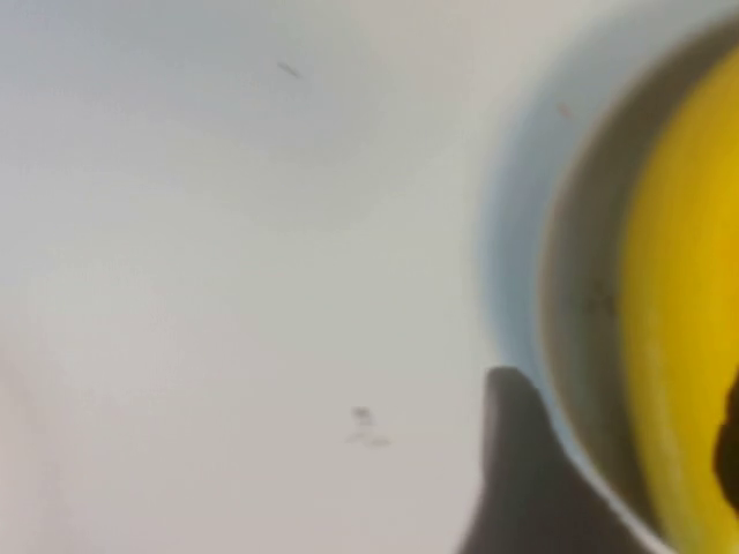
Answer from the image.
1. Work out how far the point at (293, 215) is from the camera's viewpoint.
10.2 inches
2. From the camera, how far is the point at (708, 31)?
9.4 inches
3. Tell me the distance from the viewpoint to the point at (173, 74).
10.4 inches
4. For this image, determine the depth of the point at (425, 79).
10.0 inches
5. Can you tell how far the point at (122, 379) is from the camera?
10.5 inches
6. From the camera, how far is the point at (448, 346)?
10.0 inches
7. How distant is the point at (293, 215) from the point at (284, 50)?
2.4 inches
